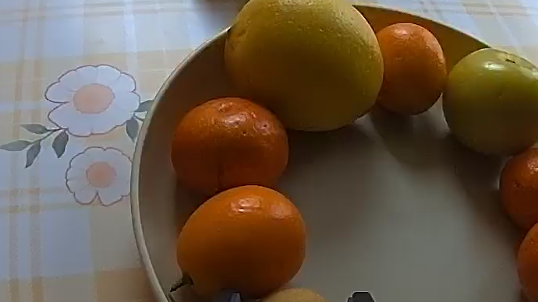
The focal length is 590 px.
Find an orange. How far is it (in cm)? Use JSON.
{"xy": [229, 141], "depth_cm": 18.6}
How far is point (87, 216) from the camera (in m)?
0.198
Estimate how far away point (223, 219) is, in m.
0.167
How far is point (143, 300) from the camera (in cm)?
18.5
